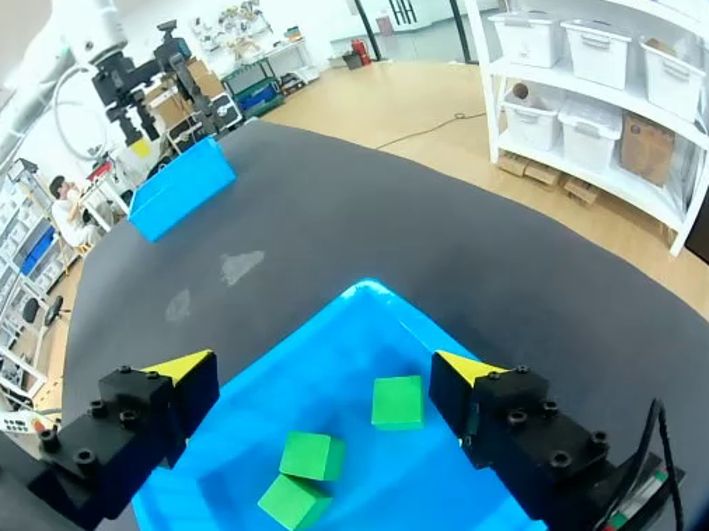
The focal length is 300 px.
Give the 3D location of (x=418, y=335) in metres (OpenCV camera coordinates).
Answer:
(0.032, 0.035, 0.142)

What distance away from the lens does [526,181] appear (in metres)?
1.236

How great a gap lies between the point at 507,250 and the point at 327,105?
3007 mm

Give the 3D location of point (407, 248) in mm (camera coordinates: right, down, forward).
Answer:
(50, -16, 281)

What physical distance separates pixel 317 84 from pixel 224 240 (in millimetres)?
3950

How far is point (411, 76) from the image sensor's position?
264.0cm

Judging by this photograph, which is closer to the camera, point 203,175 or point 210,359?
point 210,359

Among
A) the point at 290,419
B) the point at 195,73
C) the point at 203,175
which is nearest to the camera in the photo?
the point at 290,419

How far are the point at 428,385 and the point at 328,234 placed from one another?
0.675 feet

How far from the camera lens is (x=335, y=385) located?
0.200 metres

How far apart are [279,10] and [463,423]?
486.7 centimetres

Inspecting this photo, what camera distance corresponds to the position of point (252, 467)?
17.8 centimetres

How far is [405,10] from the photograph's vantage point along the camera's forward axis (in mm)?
2542

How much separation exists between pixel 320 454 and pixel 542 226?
0.264m

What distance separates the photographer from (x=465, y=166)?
4.743ft

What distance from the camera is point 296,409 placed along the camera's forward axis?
0.627 feet

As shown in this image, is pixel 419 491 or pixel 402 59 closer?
pixel 419 491

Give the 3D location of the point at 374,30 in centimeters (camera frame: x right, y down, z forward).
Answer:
(33.8, -317.3, 307.6)

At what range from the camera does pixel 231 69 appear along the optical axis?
125.85 inches

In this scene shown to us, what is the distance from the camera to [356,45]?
3.299 meters

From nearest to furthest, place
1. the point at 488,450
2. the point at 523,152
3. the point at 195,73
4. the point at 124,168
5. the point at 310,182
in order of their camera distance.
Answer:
1. the point at 488,450
2. the point at 310,182
3. the point at 523,152
4. the point at 195,73
5. the point at 124,168

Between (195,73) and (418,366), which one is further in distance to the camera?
(195,73)

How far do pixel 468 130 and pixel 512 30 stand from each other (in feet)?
2.841
